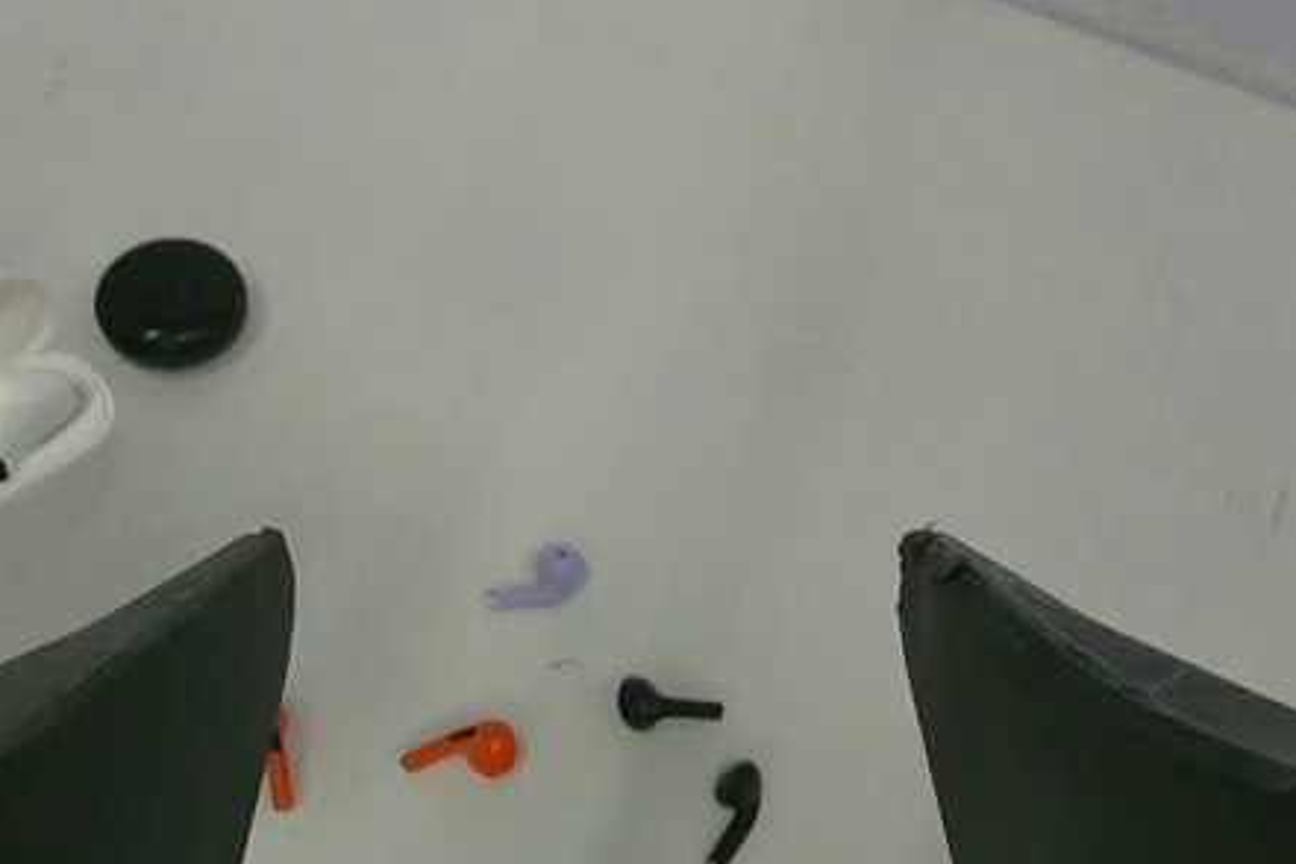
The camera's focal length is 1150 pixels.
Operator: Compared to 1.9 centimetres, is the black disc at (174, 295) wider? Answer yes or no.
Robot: yes
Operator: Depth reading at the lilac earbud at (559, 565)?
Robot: Somewhere near 35.8 centimetres.
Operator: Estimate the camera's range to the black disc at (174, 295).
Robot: The depth is 37.9 centimetres.
